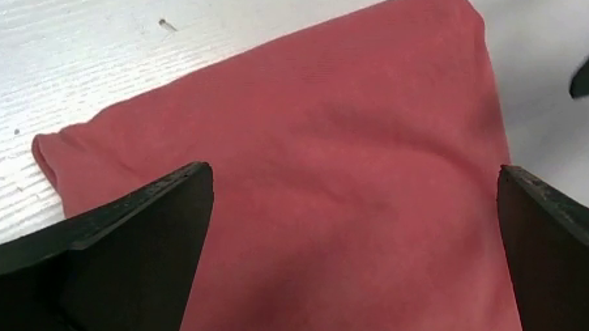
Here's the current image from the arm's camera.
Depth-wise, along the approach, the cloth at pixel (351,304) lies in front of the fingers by 0.018 m.
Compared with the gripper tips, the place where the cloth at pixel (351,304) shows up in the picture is lower.
